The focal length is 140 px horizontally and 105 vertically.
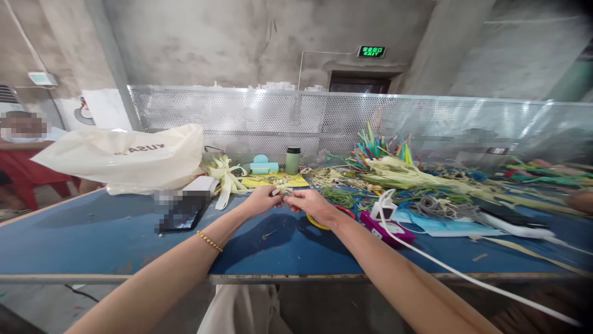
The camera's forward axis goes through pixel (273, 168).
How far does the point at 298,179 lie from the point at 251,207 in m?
0.414

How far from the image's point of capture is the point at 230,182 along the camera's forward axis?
1.632 ft

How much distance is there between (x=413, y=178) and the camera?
545mm

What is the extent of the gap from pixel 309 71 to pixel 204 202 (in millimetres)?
2520

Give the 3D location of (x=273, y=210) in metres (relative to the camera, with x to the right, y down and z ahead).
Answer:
(-0.001, 0.164, 0.423)

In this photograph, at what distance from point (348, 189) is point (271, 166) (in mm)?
368

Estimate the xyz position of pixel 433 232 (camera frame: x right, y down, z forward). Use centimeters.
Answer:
(37.4, 19.9, 33.7)

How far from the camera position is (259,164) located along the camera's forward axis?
747mm

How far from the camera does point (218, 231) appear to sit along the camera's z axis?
0.245m

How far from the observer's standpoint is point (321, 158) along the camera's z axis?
996 mm

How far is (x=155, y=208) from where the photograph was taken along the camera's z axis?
39.0cm

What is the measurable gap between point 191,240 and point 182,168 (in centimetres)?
34.1

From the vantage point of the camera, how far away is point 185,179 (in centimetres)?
52.2

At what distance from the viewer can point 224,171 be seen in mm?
532

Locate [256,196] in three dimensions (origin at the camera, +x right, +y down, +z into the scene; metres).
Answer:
(-0.037, 0.081, 0.309)

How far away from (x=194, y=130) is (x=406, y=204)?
0.700 metres

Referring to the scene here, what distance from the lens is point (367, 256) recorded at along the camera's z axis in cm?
23.4
